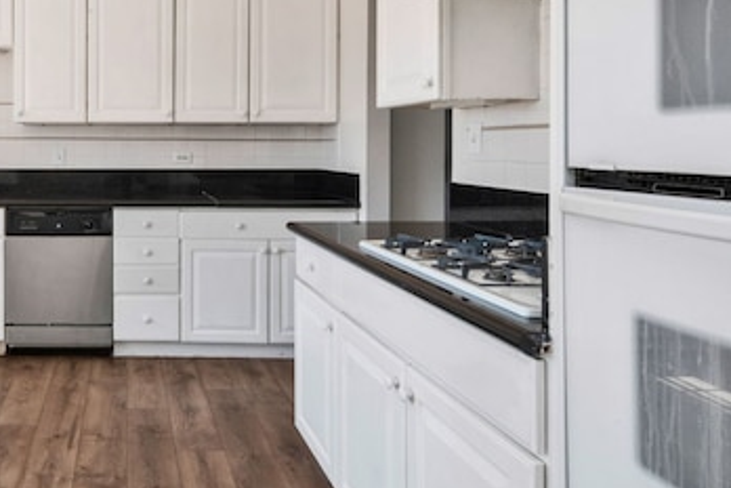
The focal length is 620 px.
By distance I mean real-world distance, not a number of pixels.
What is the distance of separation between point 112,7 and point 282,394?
2.42 metres

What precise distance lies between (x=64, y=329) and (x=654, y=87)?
11.0 feet

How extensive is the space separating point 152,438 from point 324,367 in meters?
0.93

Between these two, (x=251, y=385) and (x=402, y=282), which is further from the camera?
(x=251, y=385)

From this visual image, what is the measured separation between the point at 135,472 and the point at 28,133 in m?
2.48

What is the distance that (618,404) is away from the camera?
92cm

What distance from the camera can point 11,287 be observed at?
3237 millimetres

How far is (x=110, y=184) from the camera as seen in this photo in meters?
3.78

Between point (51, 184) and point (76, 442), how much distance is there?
1956 millimetres

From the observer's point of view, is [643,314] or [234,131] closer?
[643,314]

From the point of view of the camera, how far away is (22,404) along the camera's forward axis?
8.91 feet

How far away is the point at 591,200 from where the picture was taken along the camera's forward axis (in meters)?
0.91

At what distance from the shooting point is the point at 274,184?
4.01 m

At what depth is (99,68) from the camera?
3.42 meters

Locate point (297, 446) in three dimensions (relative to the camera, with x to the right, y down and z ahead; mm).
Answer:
(-293, 803, 2583)

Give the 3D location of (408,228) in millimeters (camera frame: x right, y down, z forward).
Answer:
(141, -65, 2359)

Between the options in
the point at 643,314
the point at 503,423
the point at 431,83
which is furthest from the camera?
the point at 431,83

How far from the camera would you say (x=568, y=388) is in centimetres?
101

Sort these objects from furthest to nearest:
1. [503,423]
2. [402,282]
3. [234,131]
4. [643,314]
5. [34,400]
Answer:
[234,131]
[34,400]
[402,282]
[503,423]
[643,314]

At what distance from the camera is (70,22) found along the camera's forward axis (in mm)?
3346

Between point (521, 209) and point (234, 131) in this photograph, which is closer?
point (521, 209)

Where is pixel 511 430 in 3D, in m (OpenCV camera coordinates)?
(0.23, 0.30, 1.15)

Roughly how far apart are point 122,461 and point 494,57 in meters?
1.94
